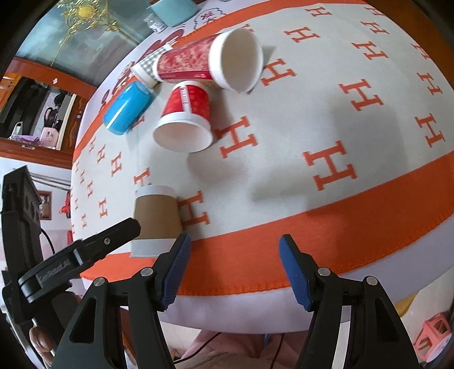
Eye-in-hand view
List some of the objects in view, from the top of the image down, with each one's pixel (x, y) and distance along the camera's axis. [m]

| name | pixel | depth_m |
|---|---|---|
| large red paper cup | [233, 60] | 0.161 |
| blue plastic cup | [128, 107] | 0.259 |
| small red paper cup | [184, 125] | 0.184 |
| brown paper cup | [156, 211] | 0.188 |

